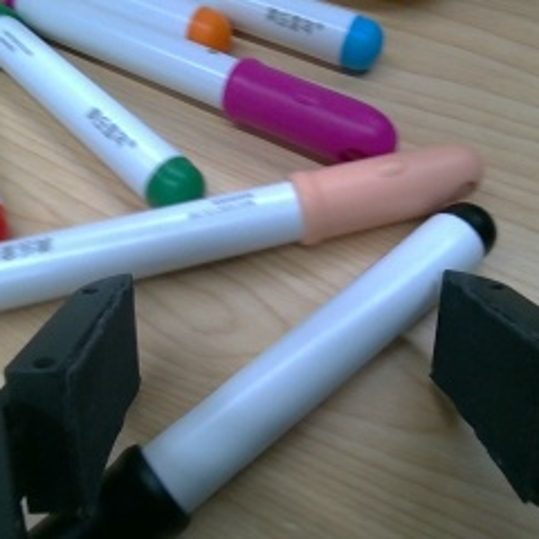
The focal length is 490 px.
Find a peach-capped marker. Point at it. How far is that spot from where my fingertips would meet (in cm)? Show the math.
Where the fingertips would meet: pixel (285, 298), depth ≈ 11.2 cm
Peach-capped marker: pixel (340, 198), depth ≈ 11.0 cm
Forward = object depth − fingertip depth = 11.0 − 11.2 = -0.2 cm
Right of the fingertips ≈ 1.2 cm
Down from the fingertips ≈ -2.3 cm
Distance = √(forward² + right² + down²) = √((-0.2)² + 1.2² + (-2.3)²) = 2.6 cm
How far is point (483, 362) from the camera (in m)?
0.073
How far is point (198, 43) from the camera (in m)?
0.146
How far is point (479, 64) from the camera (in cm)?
15.2
